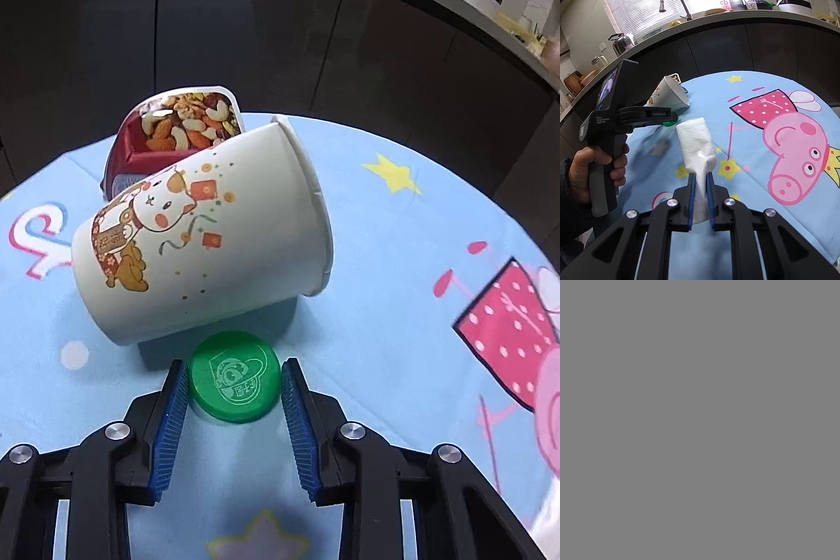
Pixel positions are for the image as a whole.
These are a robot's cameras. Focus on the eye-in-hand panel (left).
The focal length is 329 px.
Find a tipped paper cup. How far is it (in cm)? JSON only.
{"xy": [202, 233], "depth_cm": 9.2}
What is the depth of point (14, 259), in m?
0.147
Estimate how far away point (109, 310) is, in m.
0.100
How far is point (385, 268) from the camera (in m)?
0.175
